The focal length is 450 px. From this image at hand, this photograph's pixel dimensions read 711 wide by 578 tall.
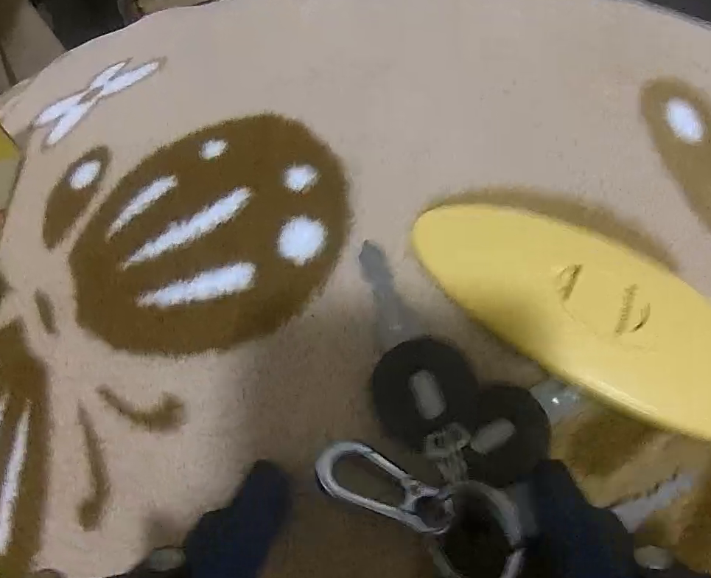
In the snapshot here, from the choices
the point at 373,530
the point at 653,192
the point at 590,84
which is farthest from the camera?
the point at 590,84

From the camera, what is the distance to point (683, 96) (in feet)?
0.582

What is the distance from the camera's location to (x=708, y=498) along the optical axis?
9.0 cm

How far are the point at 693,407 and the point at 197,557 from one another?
0.435 feet

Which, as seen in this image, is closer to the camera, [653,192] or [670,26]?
[653,192]

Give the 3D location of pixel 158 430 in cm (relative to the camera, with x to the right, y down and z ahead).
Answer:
(-6.2, 4.2, 12.6)

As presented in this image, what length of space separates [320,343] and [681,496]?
0.380 feet

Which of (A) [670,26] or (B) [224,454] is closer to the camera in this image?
(B) [224,454]

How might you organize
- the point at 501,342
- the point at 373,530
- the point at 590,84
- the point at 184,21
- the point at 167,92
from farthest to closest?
the point at 184,21 → the point at 167,92 → the point at 590,84 → the point at 501,342 → the point at 373,530

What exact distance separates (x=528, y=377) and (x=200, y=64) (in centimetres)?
23.8

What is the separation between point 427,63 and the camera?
0.202 m

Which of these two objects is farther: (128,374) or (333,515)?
(128,374)

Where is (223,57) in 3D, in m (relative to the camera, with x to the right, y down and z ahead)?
(-0.078, -0.135, 0.231)

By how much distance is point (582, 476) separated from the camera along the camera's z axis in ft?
0.337

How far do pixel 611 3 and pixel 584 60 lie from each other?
0.121 m

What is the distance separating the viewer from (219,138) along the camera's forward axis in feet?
0.616

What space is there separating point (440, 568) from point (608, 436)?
0.059 meters

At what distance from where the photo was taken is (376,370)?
12.2cm

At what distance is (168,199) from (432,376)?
0.417 ft

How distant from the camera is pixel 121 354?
14.1cm

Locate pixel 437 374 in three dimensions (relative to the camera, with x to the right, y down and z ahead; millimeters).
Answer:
(22, 23, 117)

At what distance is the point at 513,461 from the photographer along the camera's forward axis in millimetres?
103

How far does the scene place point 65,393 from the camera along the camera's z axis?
0.137 metres
